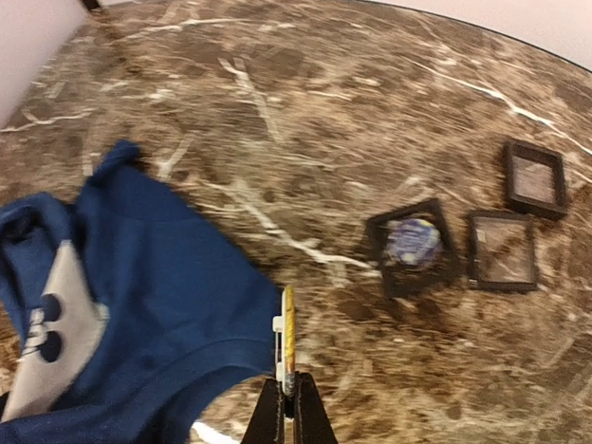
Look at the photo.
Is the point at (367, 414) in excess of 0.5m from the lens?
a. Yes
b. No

b

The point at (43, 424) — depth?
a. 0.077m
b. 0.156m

b

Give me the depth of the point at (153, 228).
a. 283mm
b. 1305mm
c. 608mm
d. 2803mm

a

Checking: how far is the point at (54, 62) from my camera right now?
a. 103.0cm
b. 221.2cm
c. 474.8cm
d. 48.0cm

d

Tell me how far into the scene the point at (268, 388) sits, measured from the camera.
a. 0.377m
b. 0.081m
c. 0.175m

b

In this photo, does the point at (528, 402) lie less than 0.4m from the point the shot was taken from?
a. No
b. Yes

b

